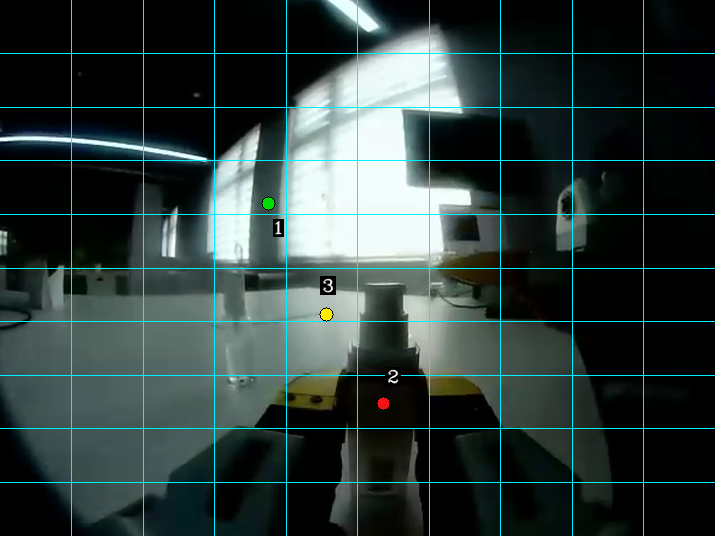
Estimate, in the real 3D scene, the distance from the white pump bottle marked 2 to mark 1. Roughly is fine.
264 cm
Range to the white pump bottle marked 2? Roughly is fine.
9 cm
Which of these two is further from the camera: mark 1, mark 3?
mark 1
